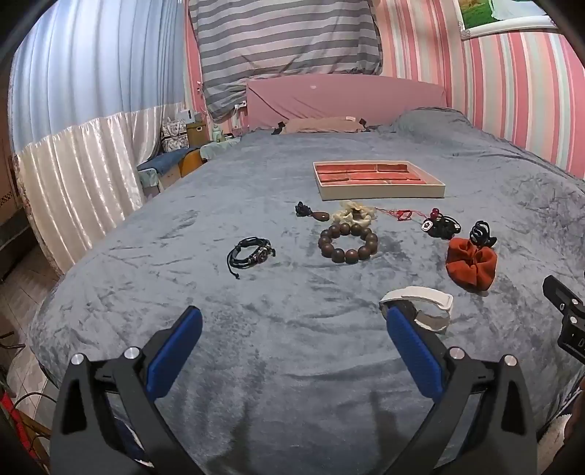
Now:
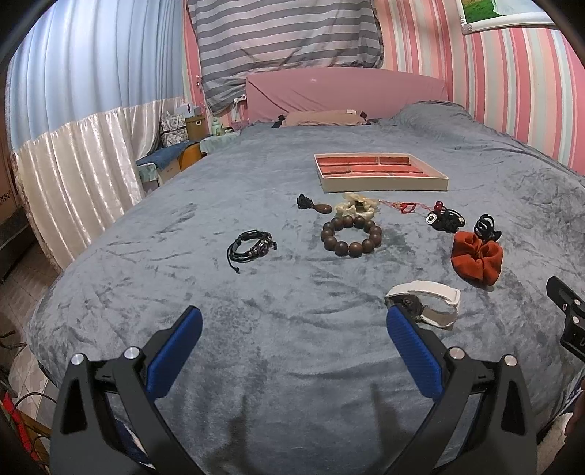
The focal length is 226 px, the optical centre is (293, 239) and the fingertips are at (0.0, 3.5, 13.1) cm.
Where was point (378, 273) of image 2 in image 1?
[373, 279]
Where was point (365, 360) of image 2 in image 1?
[359, 362]
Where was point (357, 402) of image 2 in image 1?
[351, 402]
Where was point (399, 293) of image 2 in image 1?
[393, 299]
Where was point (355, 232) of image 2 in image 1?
[352, 240]
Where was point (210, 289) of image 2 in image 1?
[211, 293]
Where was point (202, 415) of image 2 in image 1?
[202, 414]
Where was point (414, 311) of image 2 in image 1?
[408, 315]
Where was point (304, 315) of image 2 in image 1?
[300, 320]
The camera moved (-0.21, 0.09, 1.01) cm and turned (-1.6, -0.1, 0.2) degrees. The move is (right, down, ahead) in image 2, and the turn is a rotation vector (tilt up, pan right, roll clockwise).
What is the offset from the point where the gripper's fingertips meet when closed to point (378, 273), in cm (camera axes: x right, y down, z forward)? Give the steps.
Match in image 1: (373, 279)
Lens distortion: small
With the camera's turn undone = (373, 279) rotated by (1.6, 0.1, -0.2) degrees = (373, 272)
Disparity in x = 373 − 378 = -5 px, too small to triangulate
Depth ≈ 27.0 cm
Right of the camera ≈ 10.7 cm
Down from the camera ≈ 4.3 cm
From the fingertips = (right, down, depth) − fingertips = (10.7, 4.3, 27.0) − (0.0, 3.5, 13.1) = (10.7, 0.8, 13.9) cm
Between the fingers? no
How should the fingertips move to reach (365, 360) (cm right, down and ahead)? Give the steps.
Match in image 1: (359, 362)
Lens distortion: too large to triangulate
Depth ≈ 17.6 cm
Right of the camera ≈ 6.5 cm
Down from the camera ≈ 11.0 cm
From the fingertips = (right, down, depth) − fingertips = (6.5, 11.0, 17.6) − (0.0, 3.5, 13.1) = (6.5, 7.5, 4.5) cm
Between the fingers? no
